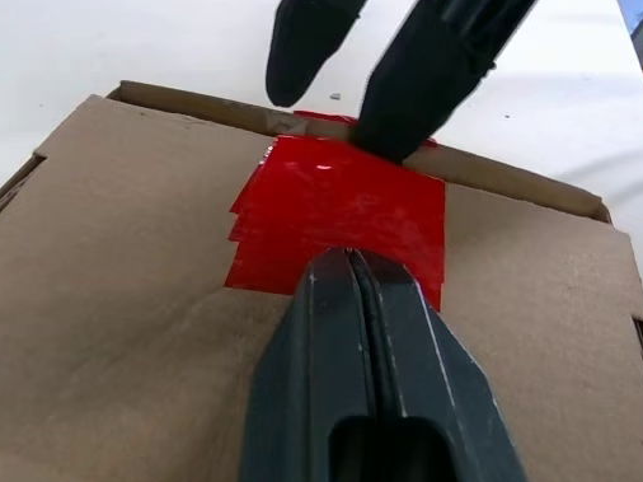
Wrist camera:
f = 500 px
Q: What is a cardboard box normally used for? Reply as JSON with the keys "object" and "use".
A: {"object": "cardboard box", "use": "packing, storing or shipping items"}
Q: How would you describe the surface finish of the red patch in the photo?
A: The red patch is smooth and glossy, with small bright reflections on it.
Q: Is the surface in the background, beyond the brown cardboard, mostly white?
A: Yes, the surface beyond the cardboard is mostly white.
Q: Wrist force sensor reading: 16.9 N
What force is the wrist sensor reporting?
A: The wrist sensor is reporting a force of 16.9 N.
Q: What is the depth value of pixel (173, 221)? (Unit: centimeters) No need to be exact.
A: 11 cm
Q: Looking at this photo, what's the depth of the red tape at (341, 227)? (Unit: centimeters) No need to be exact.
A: 11 cm
